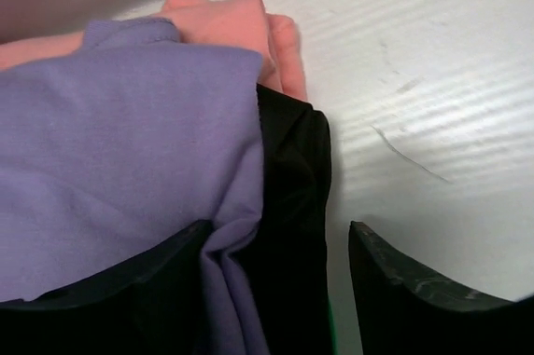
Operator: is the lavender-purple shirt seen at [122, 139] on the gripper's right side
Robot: no
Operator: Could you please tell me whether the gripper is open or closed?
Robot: The gripper is open.
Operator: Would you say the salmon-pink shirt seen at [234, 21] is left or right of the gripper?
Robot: Left, that's it.
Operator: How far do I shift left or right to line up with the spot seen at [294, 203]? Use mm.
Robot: About 6 mm right, I think.
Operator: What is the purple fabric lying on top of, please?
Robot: Black and pink fabric
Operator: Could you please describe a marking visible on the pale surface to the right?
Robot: It has a thin, dark, scratch-like line on it.
